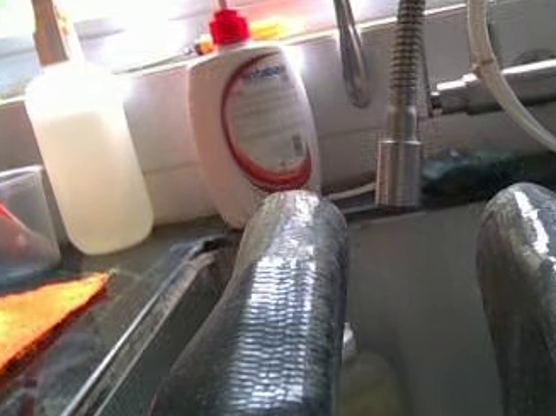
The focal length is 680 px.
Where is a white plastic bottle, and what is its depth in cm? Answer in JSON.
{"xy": [252, 126], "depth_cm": 48.6}
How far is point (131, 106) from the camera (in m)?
0.544
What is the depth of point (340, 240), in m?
0.085
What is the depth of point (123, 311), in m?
0.394
